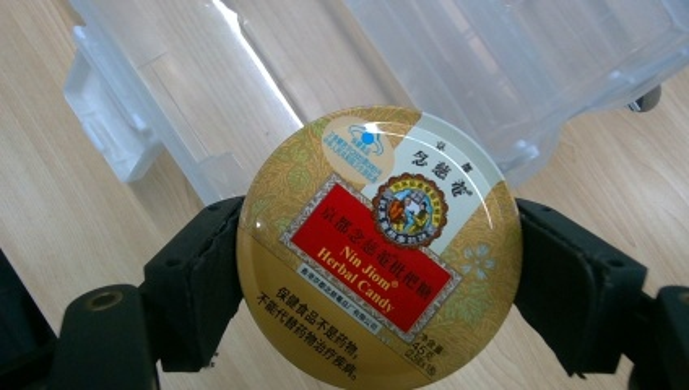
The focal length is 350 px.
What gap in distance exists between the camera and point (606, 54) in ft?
1.071

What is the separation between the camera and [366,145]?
0.079 meters

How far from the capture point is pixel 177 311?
65 mm

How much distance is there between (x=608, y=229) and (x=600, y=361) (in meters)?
0.302

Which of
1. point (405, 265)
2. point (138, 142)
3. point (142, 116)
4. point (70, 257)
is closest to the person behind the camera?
point (405, 265)

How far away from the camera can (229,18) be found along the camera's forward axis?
0.930 feet

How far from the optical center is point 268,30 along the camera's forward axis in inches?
11.28

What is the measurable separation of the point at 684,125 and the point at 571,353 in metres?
0.389

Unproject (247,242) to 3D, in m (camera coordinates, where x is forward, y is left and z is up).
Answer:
(0.080, 0.022, -0.011)

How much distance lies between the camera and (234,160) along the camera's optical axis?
0.271m

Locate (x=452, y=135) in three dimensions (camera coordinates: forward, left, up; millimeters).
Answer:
(80, -25, 13)

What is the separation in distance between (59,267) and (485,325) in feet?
0.947

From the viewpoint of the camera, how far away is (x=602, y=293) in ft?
0.204

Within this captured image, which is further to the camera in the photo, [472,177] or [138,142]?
[138,142]

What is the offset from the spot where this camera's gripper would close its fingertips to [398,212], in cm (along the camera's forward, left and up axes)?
(-3.5, -0.3, 0.3)

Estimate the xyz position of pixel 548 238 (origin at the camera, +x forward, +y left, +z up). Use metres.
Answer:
(0.075, -0.044, -0.009)

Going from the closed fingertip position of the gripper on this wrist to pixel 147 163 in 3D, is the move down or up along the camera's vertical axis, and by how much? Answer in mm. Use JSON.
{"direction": "up", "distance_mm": 24}

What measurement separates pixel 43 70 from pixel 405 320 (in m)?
0.323

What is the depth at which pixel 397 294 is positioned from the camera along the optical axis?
0.078 m

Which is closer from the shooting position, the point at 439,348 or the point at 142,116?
the point at 439,348

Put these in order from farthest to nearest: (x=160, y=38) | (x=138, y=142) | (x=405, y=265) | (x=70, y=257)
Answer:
(x=160, y=38) → (x=70, y=257) → (x=138, y=142) → (x=405, y=265)

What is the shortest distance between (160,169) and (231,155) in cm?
5.4

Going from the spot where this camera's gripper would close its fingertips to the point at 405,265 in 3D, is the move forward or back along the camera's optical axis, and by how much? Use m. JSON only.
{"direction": "back", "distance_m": 0.034}

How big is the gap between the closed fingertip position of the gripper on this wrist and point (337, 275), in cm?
3.7

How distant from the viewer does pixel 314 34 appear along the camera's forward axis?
0.291m

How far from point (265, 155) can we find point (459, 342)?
0.223m

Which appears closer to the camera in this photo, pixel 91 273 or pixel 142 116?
pixel 142 116
